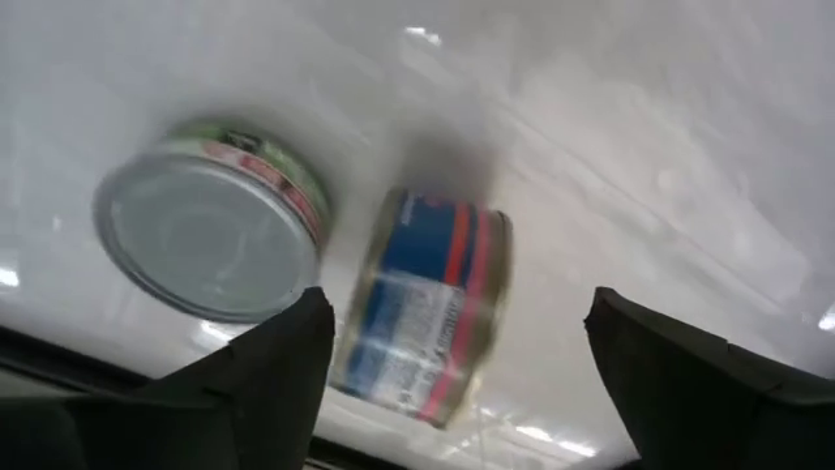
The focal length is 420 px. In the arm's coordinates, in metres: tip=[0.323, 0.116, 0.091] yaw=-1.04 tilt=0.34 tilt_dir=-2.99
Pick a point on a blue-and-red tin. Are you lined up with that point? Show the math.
Blue-and-red tin: pixel (425, 307)
Where the gripper would land: (460, 312)
Offset right in the picture ≈ -0.008 m
Offset up in the picture ≈ 0.004 m
Picture right, in the arm's axes = (cos(yaw), sin(yaw)) = (cos(-1.04), sin(-1.04)) = (0.506, -0.862)
Picture up, in the arm's axes = (-sin(yaw), cos(yaw)) = (0.862, 0.506)
Move = offset right · picture right + offset up · picture up = -0.008 · (0.506, -0.862) + 0.004 · (0.862, 0.506) = (-0.001, 0.009) m
Target = tip + move = (0.323, 0.116) + (-0.001, 0.009) = (0.322, 0.125) m
Distance to move = √((-0.001)² + 0.009²) = 0.009 m
Lined up (within 0.02 m)? 0.009 < 0.02, so yes
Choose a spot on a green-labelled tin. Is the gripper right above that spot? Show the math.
Green-labelled tin: pixel (209, 218)
Where the gripper would land: (460, 312)
Offset right in the picture ≈ -0.088 m
Offset up in the picture ≈ 0.001 m
Picture right, in the arm's axes = (cos(yaw), sin(yaw)) = (cos(-1.04), sin(-1.04)) = (0.506, -0.862)
Picture up, in the arm's axes = (-sin(yaw), cos(yaw)) = (0.862, 0.506)
Move = offset right · picture right + offset up · picture up = -0.088 · (0.506, -0.862) + 0.001 · (0.862, 0.506) = (-0.044, 0.076) m
Target = tip + move = (0.323, 0.116) + (-0.044, 0.076) = (0.279, 0.192) m
Distance to move = √((-0.044)² + 0.076²) = 0.088 m
Lined up (within 0.02 m)? 0.088 ≥ 0.02, so no
